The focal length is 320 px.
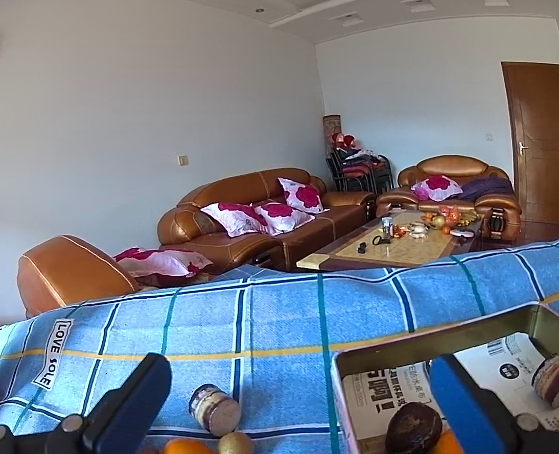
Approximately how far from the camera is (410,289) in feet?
0.904

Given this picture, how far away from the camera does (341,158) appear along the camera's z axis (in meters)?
3.854

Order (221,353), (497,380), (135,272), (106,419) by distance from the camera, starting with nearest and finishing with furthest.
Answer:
(106,419) < (497,380) < (221,353) < (135,272)

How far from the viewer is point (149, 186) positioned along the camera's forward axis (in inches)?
93.43

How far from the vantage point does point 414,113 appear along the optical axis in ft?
12.016

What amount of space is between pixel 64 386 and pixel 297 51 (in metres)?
4.544

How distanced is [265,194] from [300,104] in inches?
67.55

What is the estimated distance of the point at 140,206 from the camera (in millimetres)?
2313

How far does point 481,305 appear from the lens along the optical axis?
250mm

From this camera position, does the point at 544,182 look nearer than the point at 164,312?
No

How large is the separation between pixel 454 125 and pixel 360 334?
4.047m

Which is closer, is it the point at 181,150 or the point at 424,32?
the point at 181,150

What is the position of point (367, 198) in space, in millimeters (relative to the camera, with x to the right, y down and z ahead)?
(952, -324, 3315)

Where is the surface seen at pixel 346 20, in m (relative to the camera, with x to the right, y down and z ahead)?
(0.815, -2.779, 3.437)

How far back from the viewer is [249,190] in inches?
112.19

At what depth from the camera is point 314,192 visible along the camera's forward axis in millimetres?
3183

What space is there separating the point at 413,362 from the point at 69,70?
2.650m
